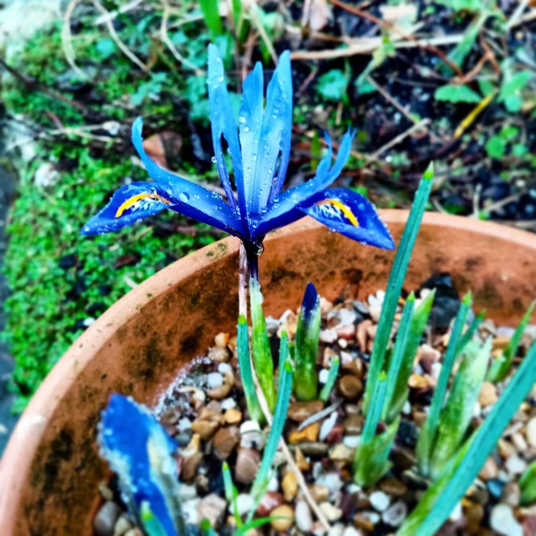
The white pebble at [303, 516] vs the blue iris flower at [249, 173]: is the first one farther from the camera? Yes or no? Yes.
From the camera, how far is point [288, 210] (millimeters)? 156 mm.
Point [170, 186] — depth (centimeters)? 15.5 cm.
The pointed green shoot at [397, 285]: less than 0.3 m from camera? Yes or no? Yes.
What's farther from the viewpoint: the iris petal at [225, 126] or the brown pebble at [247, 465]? The brown pebble.
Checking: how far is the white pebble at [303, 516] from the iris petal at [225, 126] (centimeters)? 9.8 cm.
